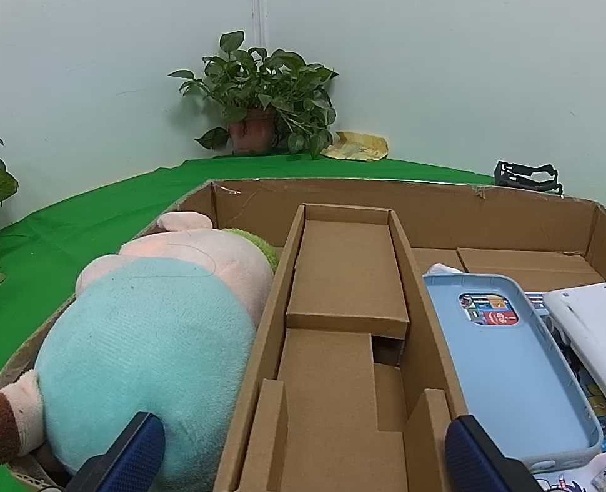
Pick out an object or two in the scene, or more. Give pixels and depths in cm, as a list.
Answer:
- soft plush toy (151, 359): 11.8 cm
- tabletop (64, 228): 63.4 cm

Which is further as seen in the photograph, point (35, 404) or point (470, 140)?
point (470, 140)

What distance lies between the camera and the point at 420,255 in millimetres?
392

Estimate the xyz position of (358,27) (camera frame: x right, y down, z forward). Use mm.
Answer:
(162, -664, 1020)

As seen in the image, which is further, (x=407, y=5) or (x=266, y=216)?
(x=407, y=5)

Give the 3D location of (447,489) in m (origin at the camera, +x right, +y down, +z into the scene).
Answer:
(0.043, 0.070, 0.091)

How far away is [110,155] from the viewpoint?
37.96 inches

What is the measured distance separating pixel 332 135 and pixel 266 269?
1.036 m

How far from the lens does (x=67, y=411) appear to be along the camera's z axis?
0.342 ft

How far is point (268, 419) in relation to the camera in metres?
0.125

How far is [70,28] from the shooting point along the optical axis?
76.1 centimetres

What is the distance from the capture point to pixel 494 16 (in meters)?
0.766

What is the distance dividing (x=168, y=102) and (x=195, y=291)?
1.079 m

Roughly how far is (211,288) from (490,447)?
5.08 inches

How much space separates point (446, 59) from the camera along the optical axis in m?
0.898

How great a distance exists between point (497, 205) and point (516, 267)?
72mm

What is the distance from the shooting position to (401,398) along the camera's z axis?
0.193 metres

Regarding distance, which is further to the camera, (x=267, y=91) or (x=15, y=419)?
(x=267, y=91)
